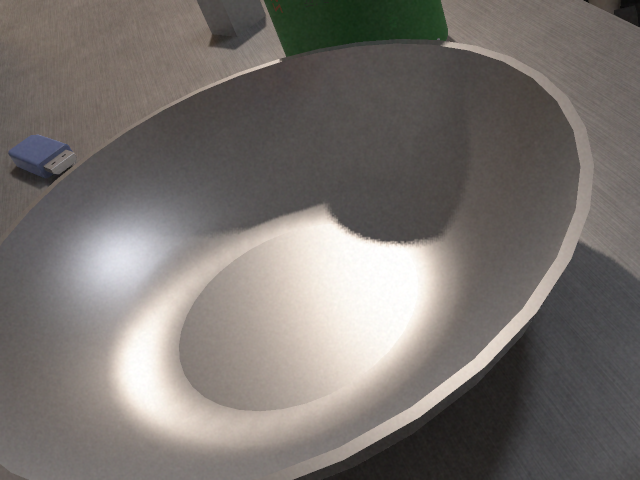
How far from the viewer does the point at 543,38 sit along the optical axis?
317 millimetres

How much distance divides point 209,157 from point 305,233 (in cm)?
5.0

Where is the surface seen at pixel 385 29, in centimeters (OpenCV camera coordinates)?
(2.6, -8.4, 30.5)

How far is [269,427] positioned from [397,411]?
3.9 cm

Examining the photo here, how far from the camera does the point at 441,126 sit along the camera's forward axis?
0.820 ft

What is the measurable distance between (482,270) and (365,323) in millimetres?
36

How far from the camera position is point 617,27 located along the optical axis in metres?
0.304

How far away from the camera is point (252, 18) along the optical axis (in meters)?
0.435

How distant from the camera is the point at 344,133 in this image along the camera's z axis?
274 millimetres

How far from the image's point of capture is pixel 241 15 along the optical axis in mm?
430

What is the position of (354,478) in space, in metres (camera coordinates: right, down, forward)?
(0.008, 0.058, 0.187)

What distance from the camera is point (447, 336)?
0.663 feet

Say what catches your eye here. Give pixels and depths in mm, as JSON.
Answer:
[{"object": "bowl", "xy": [287, 266], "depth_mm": 252}]

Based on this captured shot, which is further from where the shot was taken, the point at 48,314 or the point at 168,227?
the point at 168,227

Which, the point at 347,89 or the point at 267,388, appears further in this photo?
the point at 347,89

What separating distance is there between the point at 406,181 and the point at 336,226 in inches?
1.10

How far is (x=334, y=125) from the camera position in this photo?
10.85 inches

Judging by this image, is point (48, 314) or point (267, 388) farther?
point (48, 314)
